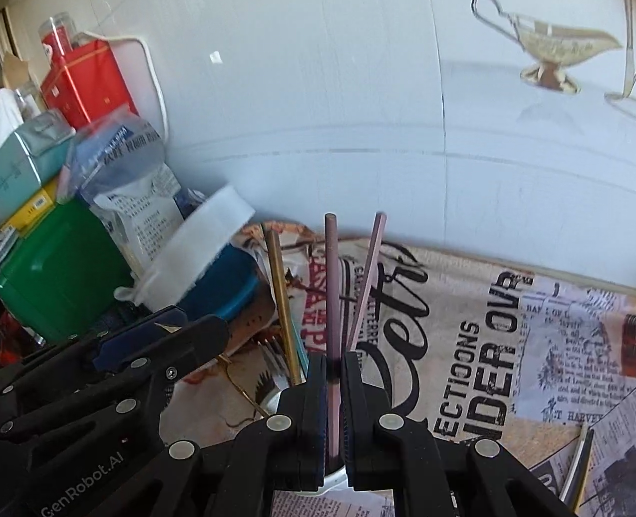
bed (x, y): Not in this picture
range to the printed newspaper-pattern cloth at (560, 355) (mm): 251
